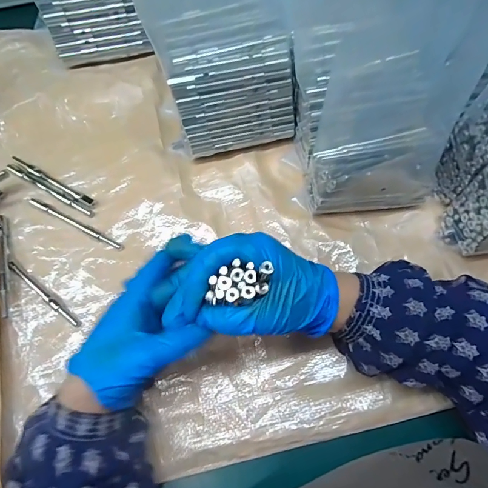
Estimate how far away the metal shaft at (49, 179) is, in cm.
38.5
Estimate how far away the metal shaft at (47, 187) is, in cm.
38.3
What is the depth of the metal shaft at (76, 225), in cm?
37.4
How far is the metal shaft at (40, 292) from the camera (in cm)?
35.2
